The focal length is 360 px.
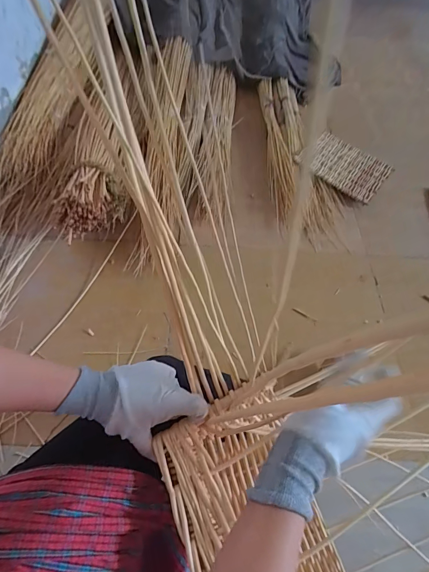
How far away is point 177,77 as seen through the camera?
137.9 cm

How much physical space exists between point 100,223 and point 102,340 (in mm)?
371

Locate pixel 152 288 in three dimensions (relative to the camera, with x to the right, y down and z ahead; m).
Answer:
(-0.173, 0.006, 0.989)

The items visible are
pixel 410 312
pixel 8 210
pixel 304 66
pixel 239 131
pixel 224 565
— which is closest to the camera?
pixel 224 565

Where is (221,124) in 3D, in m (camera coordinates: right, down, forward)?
(0.029, -0.626, 1.378)

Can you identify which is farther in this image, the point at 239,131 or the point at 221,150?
the point at 239,131

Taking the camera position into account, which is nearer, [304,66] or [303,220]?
[303,220]

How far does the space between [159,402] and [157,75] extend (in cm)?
138.0

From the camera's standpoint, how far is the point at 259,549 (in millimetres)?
268

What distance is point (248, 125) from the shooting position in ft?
4.75

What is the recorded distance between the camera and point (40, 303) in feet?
3.16

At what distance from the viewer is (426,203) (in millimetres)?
1187

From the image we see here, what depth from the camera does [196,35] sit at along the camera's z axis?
1.68 meters

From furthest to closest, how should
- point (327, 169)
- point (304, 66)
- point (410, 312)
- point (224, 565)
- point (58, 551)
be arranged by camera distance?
point (304, 66)
point (327, 169)
point (410, 312)
point (58, 551)
point (224, 565)

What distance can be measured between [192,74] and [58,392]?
1394 millimetres

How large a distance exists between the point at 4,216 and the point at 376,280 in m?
1.14

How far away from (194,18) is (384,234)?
1.30 meters

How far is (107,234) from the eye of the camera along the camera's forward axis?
1095mm

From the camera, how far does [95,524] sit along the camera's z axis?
40.2 centimetres

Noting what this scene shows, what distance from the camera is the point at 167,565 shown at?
1.801 feet

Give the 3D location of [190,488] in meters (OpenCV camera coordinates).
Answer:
(-0.028, 0.243, 0.427)

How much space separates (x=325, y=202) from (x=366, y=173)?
0.23 meters

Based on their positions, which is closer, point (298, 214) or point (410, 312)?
point (410, 312)
